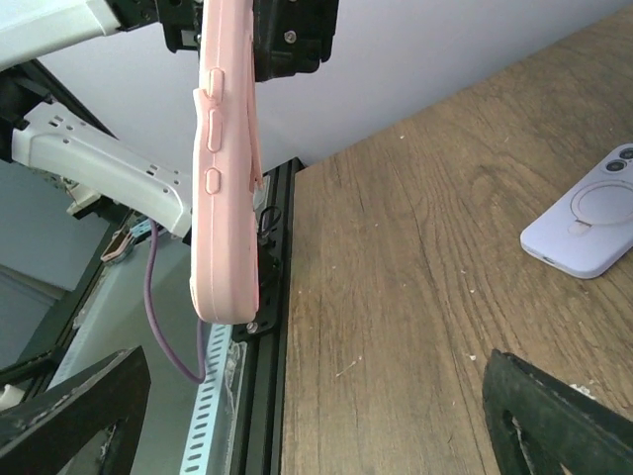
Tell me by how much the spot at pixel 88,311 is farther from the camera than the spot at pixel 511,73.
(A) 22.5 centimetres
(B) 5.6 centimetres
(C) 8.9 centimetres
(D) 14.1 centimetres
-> A
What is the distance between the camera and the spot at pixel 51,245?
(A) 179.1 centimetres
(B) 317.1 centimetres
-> B
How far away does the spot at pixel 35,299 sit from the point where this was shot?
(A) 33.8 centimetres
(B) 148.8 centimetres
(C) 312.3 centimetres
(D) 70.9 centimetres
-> C
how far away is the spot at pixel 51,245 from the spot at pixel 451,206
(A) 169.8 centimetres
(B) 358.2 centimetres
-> B
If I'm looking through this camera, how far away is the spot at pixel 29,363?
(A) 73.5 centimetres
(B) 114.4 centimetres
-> A
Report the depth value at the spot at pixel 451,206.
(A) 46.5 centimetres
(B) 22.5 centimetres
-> A
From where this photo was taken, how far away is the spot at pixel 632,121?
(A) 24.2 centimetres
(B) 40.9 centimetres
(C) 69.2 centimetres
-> B
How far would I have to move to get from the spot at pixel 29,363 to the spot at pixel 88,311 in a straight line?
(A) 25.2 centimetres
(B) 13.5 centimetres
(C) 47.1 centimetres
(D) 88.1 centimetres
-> B
